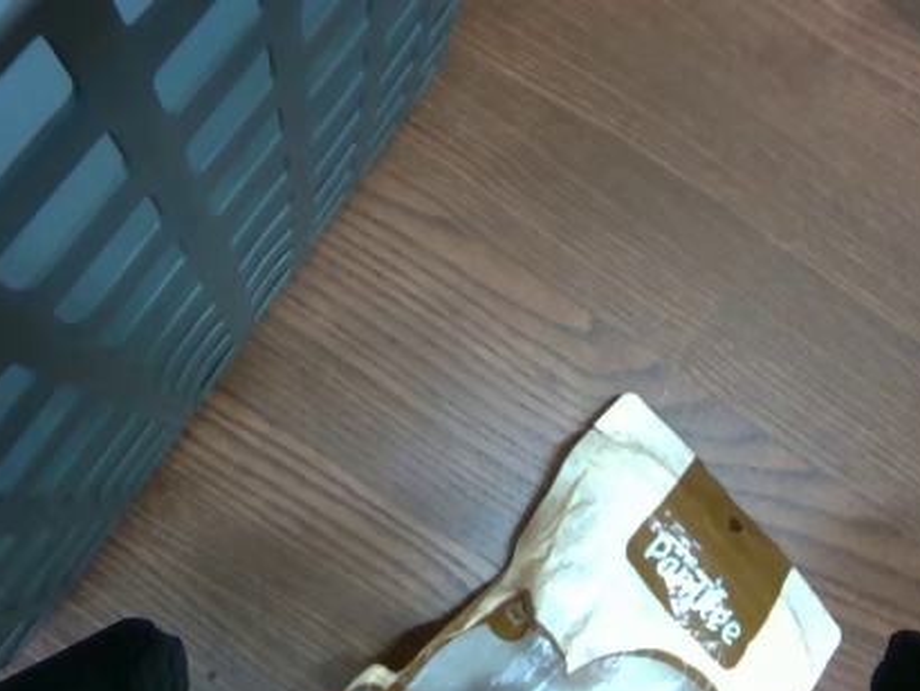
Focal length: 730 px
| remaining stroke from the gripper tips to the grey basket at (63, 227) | 4 cm |
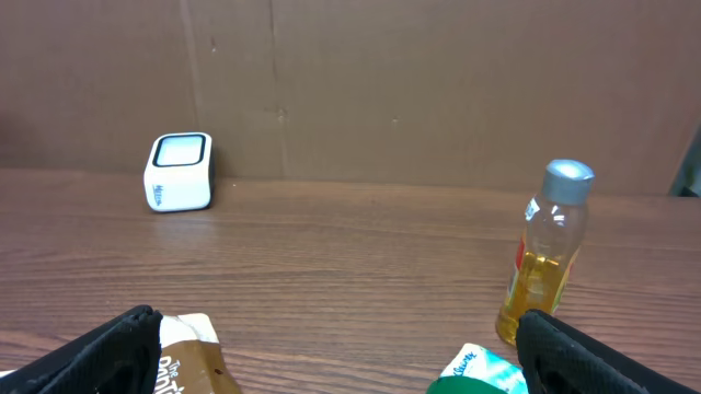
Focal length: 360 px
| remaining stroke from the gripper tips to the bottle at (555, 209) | 17 cm |
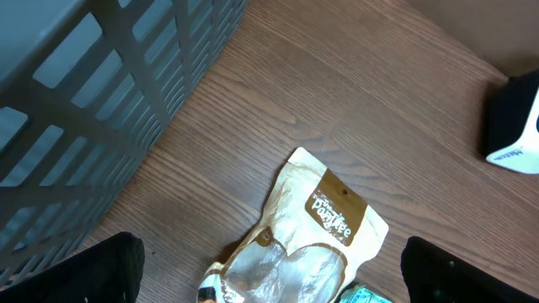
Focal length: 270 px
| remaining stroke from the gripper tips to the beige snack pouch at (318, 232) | 16 cm |
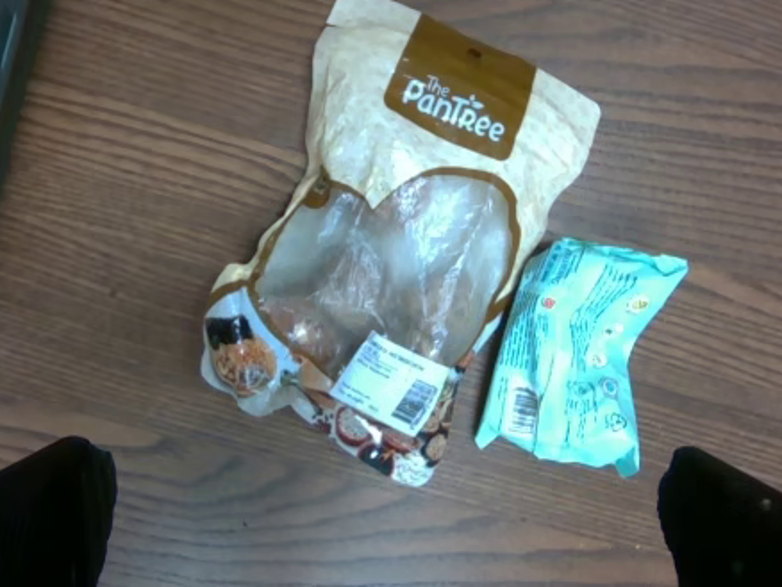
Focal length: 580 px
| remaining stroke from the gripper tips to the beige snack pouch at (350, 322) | 16 cm |
